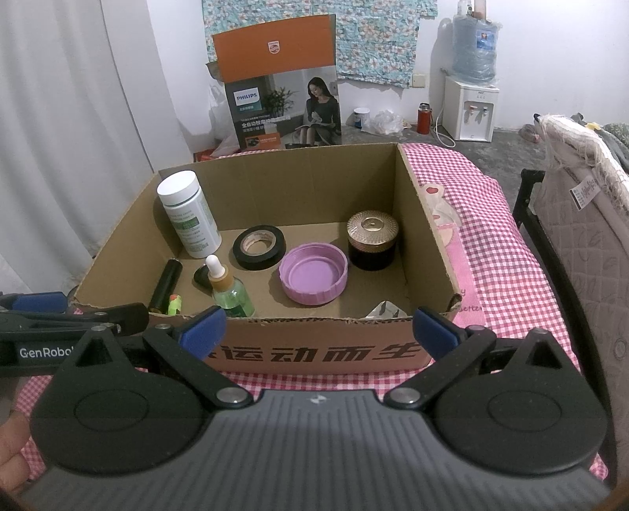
Query: Give me the depth of the checked cloth located at <503, 252>.
[1] 54.9 cm [2] 16.6 cm [3] 30.2 cm
Result: [3]
Query: Estimate the camera's range to point <538, 57>.
[1] 64.3 cm [2] 37.3 cm [3] 191.0 cm [4] 110.8 cm
Result: [4]
Query: How far back from the lens is the open cardboard box located at <315, 177>?
[1] 33.7 cm [2] 16.9 cm [3] 47.5 cm [4] 23.9 cm
Result: [1]
Query: Hey, which is nearer the camera, point <274, 33> or point <328, 332>?
[1] point <274, 33> [2] point <328, 332>
Result: [2]
Query: Please give distance of point <274, 33> from the checked cloth located at <503, 252>.
[1] 67.9 cm [2] 141.5 cm [3] 47.1 cm [4] 98.0 cm
Result: [4]
Query: Is point <275, 219> farther from the camera than point <295, 368>, or is it the other way around?
[1] point <295, 368> [2] point <275, 219>
Result: [2]
Query: When you look at this picture and think about how far things are from the camera, which would you say is nearer, point <556, 296> or point <464, 51>?
[1] point <464, 51> [2] point <556, 296>
Result: [2]
Query: Not the pixel distance, the real one: how far is point <328, 332> from the open cardboard box located at <315, 177>?
[1] 20.7 cm [2] 5.7 cm [3] 10.9 cm [4] 3.0 cm
Result: [1]
